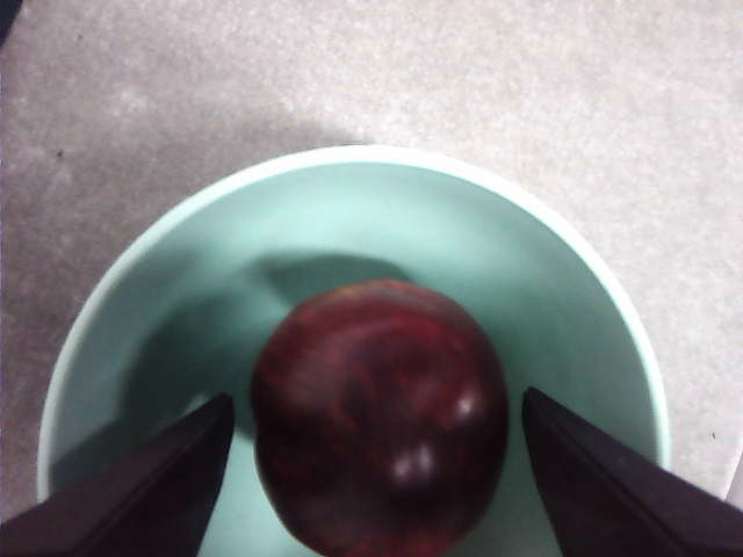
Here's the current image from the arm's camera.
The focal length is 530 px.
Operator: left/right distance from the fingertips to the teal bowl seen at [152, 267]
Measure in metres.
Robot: left 0.046 metres
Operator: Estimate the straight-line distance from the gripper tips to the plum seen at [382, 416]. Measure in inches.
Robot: 1.1 inches
